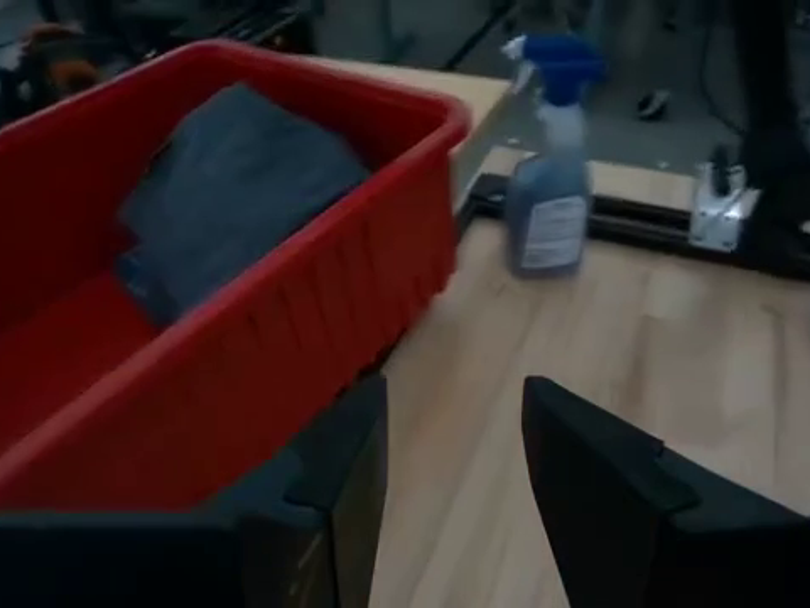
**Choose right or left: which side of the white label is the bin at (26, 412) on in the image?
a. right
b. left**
b

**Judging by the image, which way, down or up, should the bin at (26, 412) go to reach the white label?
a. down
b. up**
b

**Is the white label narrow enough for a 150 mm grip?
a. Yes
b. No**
a

